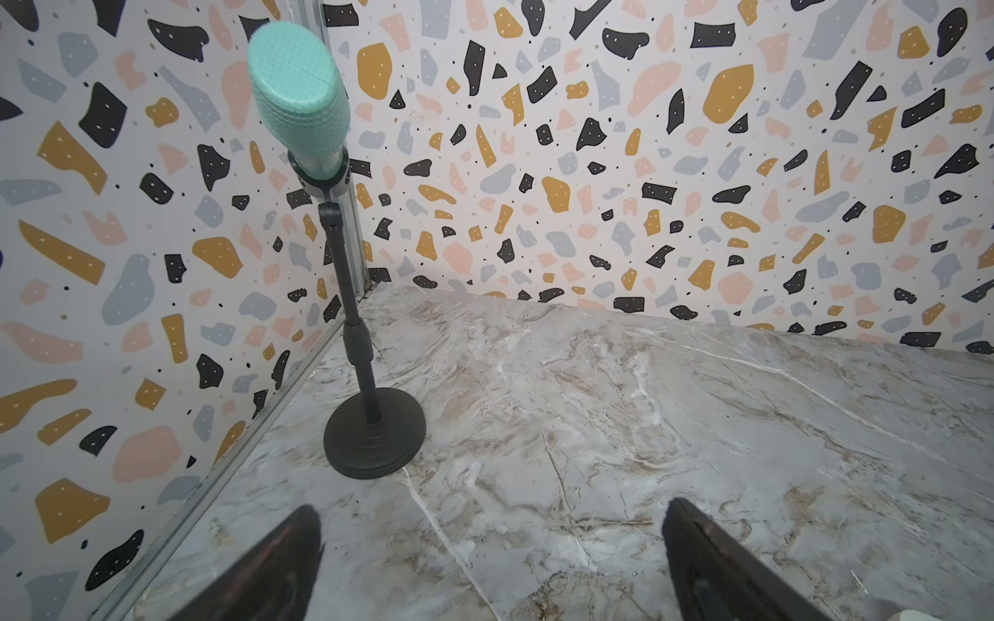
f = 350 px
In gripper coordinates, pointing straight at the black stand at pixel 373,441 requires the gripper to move down.
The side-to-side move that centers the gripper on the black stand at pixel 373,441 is 13 centimeters to the left.
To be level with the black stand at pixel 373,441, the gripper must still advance 23 centimeters.
